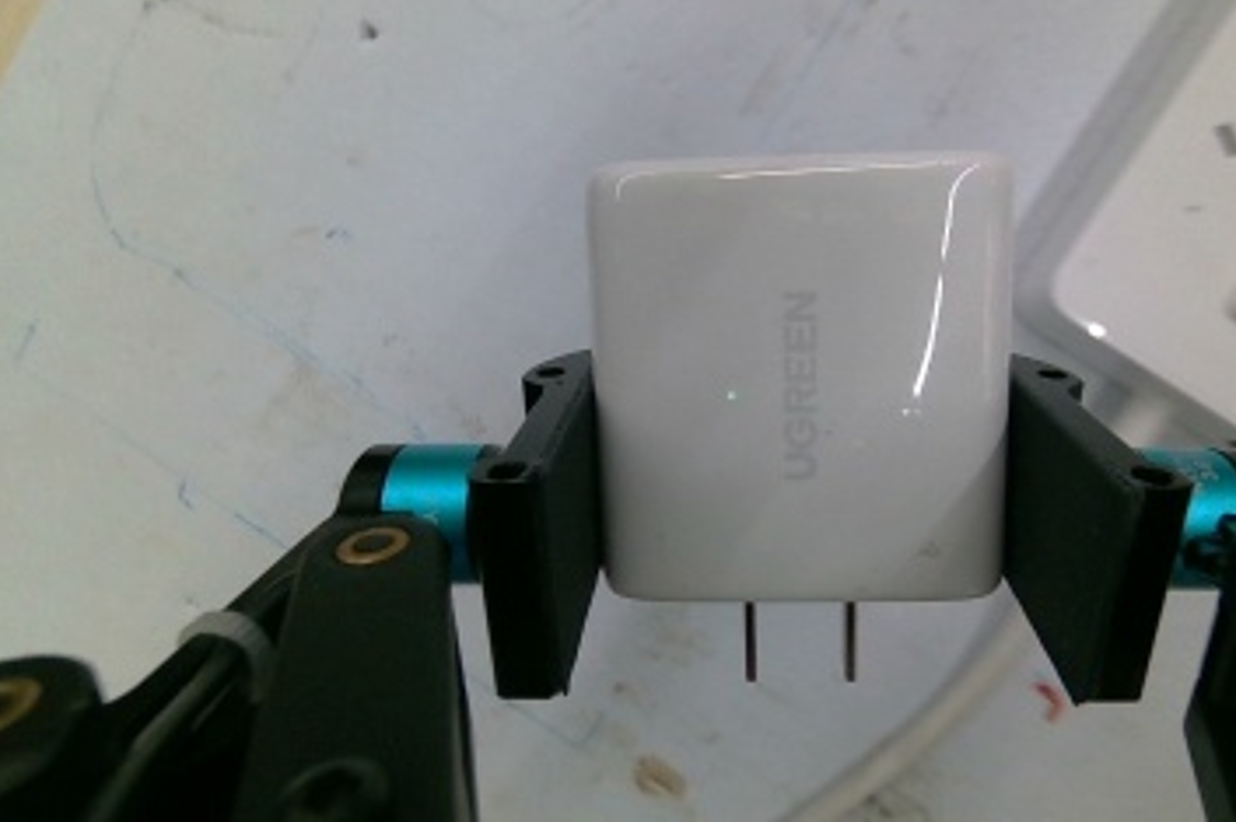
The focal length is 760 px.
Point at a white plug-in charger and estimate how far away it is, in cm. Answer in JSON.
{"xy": [800, 274], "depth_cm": 8.3}
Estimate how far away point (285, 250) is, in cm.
22.3
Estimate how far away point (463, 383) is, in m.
0.220
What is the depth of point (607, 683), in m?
0.220
